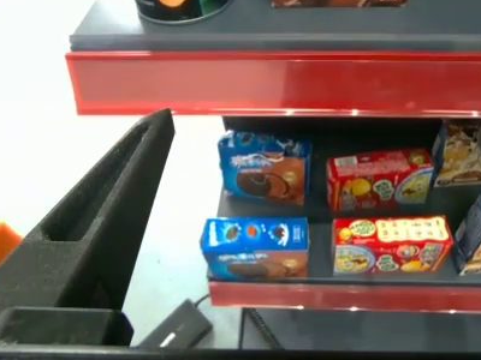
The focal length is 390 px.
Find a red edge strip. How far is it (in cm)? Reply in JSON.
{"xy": [395, 84], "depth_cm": 24.1}
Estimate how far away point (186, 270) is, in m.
1.072
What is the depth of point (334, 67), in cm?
23.7
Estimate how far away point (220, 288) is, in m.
0.548
